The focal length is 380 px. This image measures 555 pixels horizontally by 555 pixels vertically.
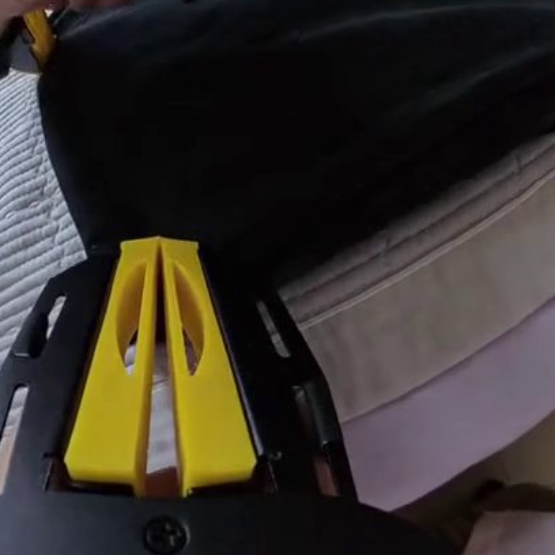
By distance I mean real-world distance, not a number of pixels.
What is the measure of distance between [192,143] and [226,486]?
18.4cm

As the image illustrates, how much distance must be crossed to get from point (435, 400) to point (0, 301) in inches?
11.08

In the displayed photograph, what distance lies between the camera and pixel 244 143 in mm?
200

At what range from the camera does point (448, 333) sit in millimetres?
193

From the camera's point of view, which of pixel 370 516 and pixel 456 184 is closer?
pixel 370 516

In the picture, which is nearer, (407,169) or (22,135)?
(407,169)

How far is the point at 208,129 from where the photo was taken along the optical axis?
0.204 m

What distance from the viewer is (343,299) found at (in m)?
0.199

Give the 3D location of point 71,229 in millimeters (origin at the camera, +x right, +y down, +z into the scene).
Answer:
(-137, -31, 229)

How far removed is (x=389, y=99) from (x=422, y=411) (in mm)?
160

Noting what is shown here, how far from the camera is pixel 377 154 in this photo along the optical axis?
0.192 metres

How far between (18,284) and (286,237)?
0.186m

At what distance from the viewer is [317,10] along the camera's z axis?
0.671 ft

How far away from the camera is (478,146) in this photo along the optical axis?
194mm

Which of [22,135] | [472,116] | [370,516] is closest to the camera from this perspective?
[370,516]

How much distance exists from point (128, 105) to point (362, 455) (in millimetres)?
244

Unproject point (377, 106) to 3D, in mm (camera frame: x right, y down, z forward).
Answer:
(57, -88, 193)

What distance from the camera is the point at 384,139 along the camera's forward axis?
191mm

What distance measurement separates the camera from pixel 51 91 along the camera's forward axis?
0.226 meters

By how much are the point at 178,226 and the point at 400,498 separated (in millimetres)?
189

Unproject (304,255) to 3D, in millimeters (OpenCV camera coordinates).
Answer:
(14, -11, 200)

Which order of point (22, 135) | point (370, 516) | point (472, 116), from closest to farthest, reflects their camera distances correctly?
point (370, 516)
point (472, 116)
point (22, 135)

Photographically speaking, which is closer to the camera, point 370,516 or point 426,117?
point 370,516
